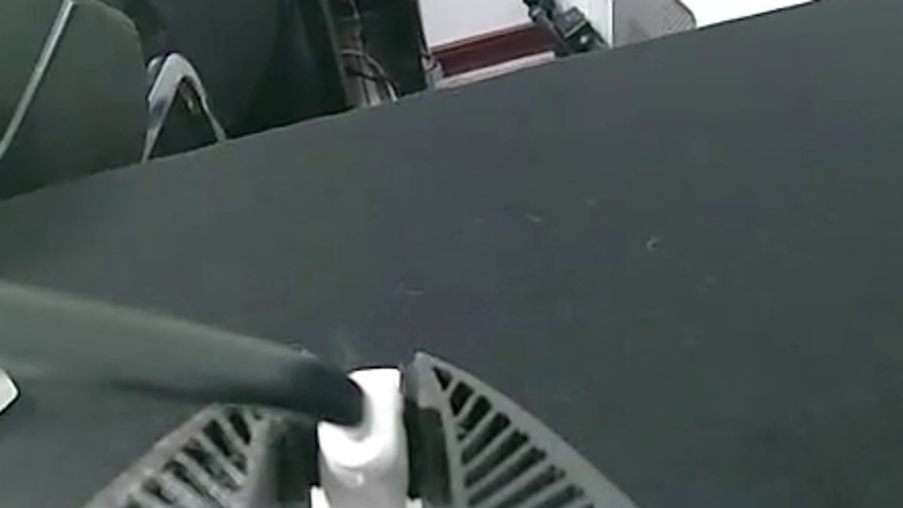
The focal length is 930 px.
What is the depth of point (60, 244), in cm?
43.4
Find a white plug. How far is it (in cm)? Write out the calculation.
Location: (365, 484)
Edge pixels: (318, 462), (408, 462)
Size in pixels = 408 - 318 = 90 px
Actual size ≈ 1.1 cm
Depth = focal length · actual size / size in pixels = 930 · 1.1 / 90 = 11.4 cm
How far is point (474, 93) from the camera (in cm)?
45.2
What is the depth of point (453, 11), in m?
1.731
